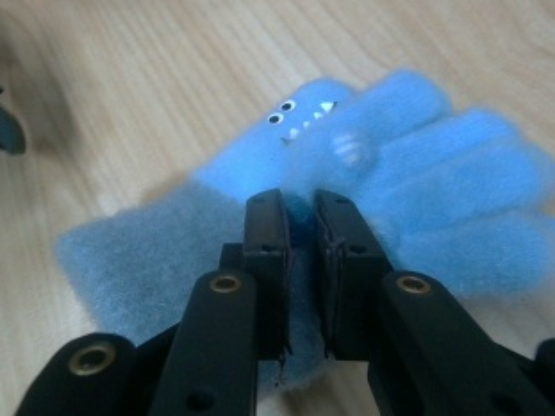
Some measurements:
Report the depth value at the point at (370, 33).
155 mm.
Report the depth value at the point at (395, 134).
106 mm.
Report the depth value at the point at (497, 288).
97 mm.
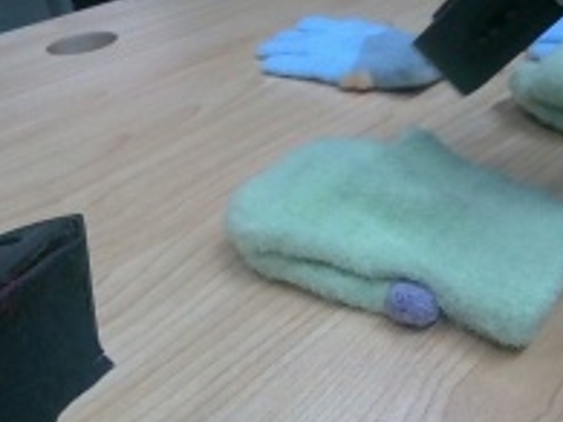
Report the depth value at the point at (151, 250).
233 mm.
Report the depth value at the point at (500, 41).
175 mm.
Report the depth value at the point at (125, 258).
230 mm.
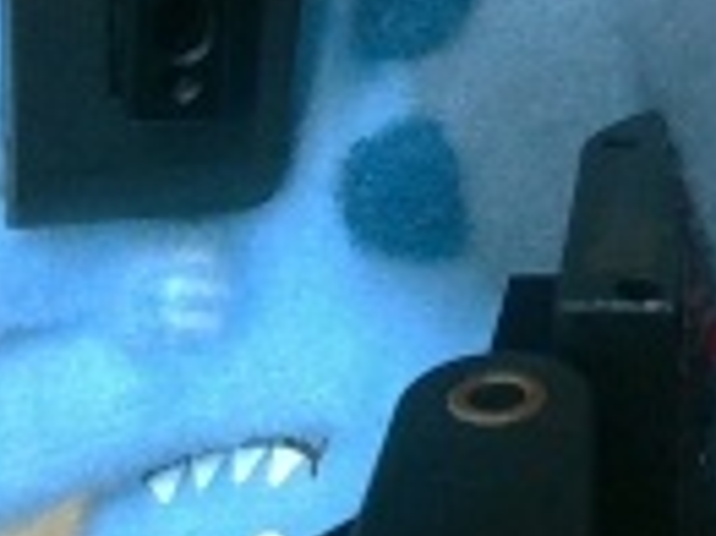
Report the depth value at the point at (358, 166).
123 mm.
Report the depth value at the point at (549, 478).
61 mm.
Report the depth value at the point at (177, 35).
113 mm.
